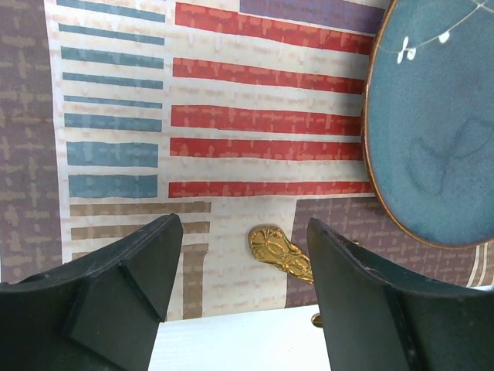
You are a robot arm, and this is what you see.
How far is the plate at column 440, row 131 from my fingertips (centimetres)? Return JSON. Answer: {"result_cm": 16.4}
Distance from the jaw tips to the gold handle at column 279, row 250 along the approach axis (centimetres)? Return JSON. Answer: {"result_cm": 1.5}
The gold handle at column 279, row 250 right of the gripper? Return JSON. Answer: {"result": true}
